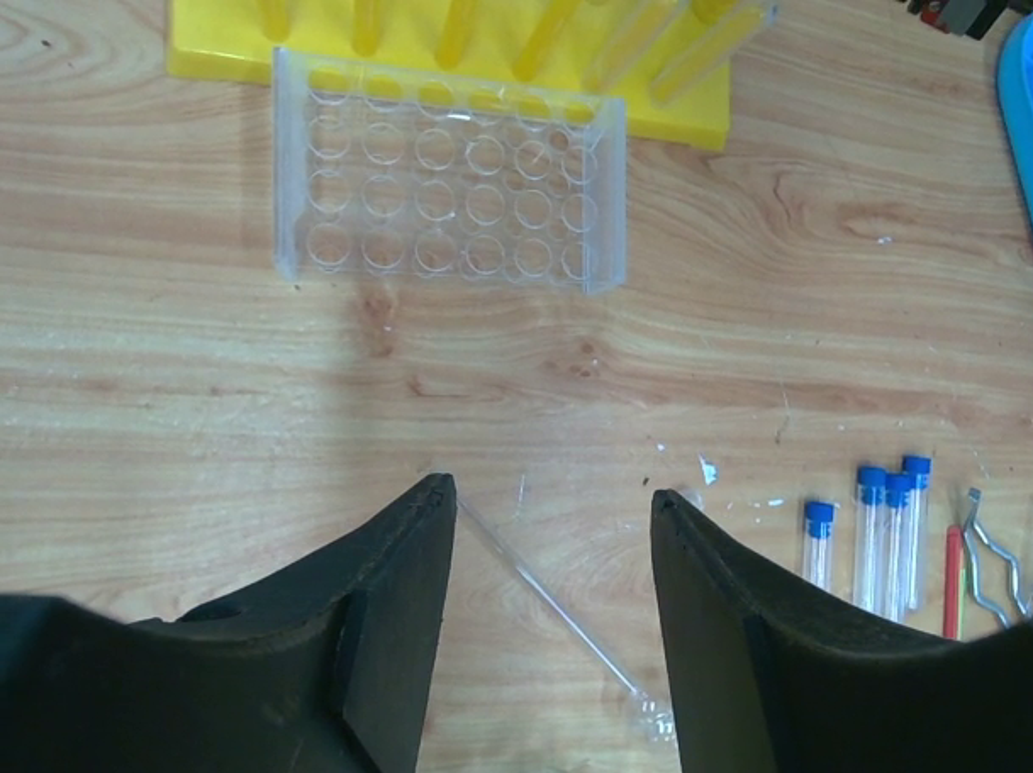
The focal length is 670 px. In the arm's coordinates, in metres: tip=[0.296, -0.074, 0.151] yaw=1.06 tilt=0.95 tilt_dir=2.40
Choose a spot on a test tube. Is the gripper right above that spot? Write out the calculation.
Test tube: pixel (869, 592)
Where the gripper would land: (456, 466)
Error right in the picture ≈ 0.220 m
Error up in the picture ≈ -0.066 m
Picture right, in the arm's axes = (cos(yaw), sin(yaw)) = (cos(1.06), sin(1.06)) = (0.489, 0.872)
Picture up, in the arm's axes = (-sin(yaw), cos(yaw)) = (-0.872, 0.489)
Move = error right · picture right + error up · picture up = 0.220 · (0.489, 0.872) + (-0.066) · (-0.872, 0.489) = (0.165, 0.160) m
Target = tip + move = (0.296, -0.074) + (0.165, 0.160) = (0.461, 0.086) m
Length of the move = √(0.165² + 0.160²) = 0.230 m
Lined up (within 0.02 m)? 0.230 ≥ 0.02, so no
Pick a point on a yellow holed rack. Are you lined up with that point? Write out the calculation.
Yellow holed rack: pixel (545, 43)
Where the gripper would land: (456, 466)
Error right in the picture ≈ 0.022 m
Error up in the picture ≈ 0.163 m
Picture right, in the arm's axes = (cos(yaw), sin(yaw)) = (cos(1.06), sin(1.06)) = (0.489, 0.872)
Picture up, in the arm's axes = (-sin(yaw), cos(yaw)) = (-0.872, 0.489)
Move = error right · picture right + error up · picture up = 0.022 · (0.489, 0.872) + 0.163 · (-0.872, 0.489) = (-0.131, 0.099) m
Target = tip + move = (0.296, -0.074) + (-0.131, 0.099) = (0.165, 0.025) m
Length of the move = √((-0.131)² + 0.099²) = 0.164 m
Lined up (within 0.02 m)? 0.164 ≥ 0.02, so no
